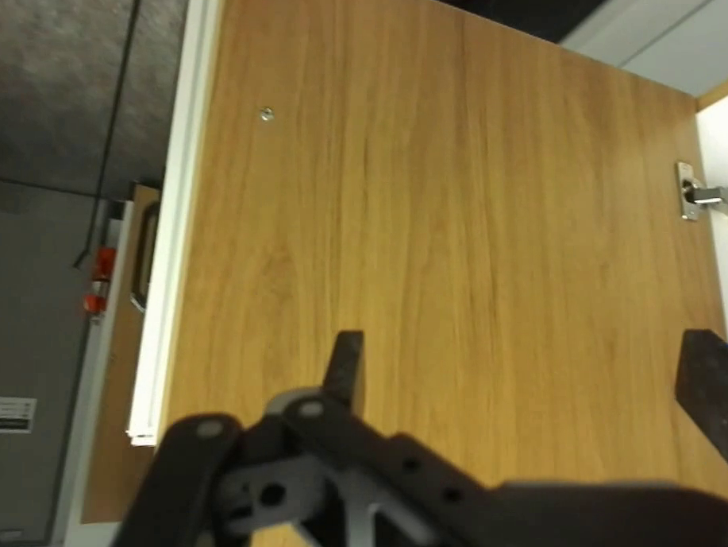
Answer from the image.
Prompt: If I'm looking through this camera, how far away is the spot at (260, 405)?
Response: The estimated depth of the spot at (260, 405) from the camera is 33.2cm.

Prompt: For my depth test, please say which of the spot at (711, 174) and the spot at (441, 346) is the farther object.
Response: Depth comparison of the spot at (711, 174) and the spot at (441, 346): the farther is the spot at (711, 174).

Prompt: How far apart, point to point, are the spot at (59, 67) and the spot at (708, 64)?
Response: The spot at (708, 64) lies at a distance from the spot at (59, 67) of about 283.5cm.

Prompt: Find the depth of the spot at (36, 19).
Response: Looking through the camera, the spot at (36, 19) is about 254.3cm away.

